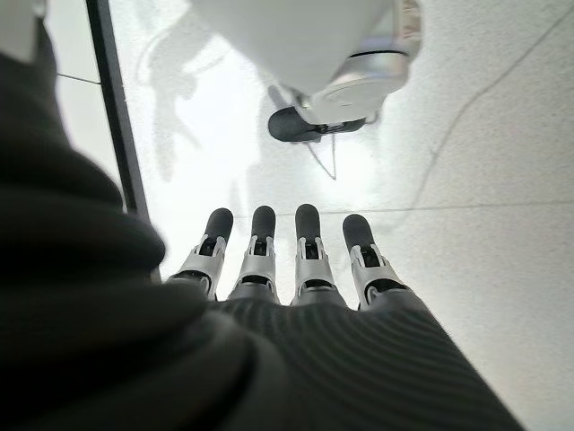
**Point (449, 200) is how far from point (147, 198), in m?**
It comes to 0.632 m.

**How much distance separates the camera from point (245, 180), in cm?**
I'd estimate 57.7 cm.

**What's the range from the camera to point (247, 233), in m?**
Close to 0.611 m.

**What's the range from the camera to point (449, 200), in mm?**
About 501 mm from the camera.

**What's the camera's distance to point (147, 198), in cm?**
Its depth is about 61.9 cm.

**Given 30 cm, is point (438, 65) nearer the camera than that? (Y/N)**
N

